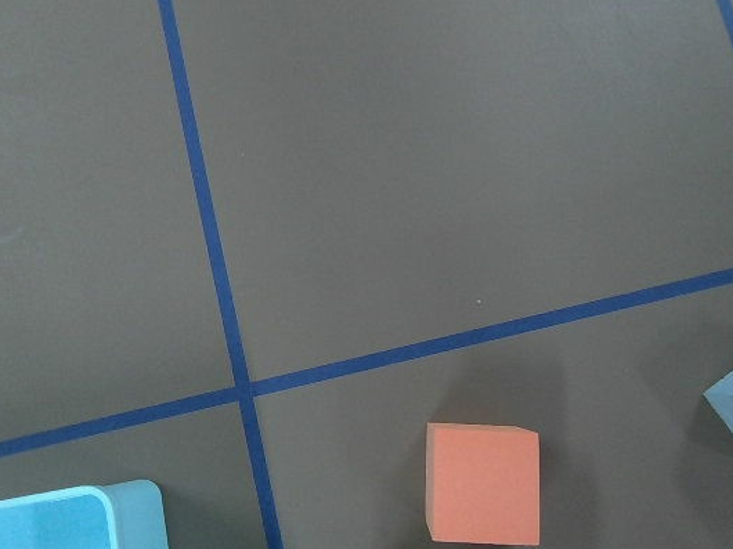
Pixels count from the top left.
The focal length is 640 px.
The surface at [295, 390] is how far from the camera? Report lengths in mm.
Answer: 429
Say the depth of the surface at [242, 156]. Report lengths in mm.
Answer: 456
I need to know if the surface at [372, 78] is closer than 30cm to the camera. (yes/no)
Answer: No
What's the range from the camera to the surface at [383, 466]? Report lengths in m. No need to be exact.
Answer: 0.42
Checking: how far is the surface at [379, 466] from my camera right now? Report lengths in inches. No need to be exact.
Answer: 17
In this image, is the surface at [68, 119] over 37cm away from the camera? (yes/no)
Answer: Yes
